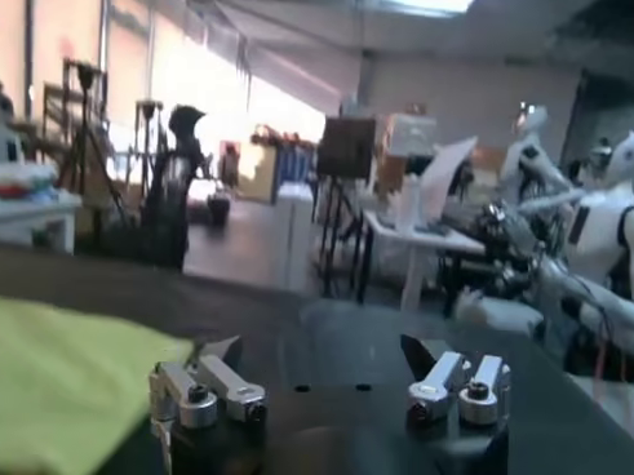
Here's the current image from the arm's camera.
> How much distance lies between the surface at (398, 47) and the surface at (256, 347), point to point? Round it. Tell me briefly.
Looks like 6.92 metres.
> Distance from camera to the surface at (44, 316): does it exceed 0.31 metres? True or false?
True
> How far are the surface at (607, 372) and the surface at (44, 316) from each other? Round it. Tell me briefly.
2.06 metres
